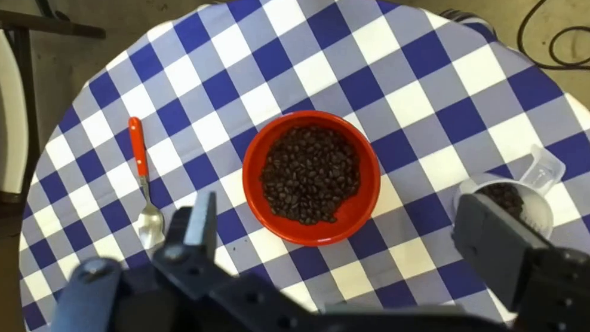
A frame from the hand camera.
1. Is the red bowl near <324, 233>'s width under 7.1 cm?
No
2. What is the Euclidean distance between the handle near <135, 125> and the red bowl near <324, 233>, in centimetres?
31.6 cm
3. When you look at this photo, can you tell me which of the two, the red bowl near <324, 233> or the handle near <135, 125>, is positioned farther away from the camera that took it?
The handle
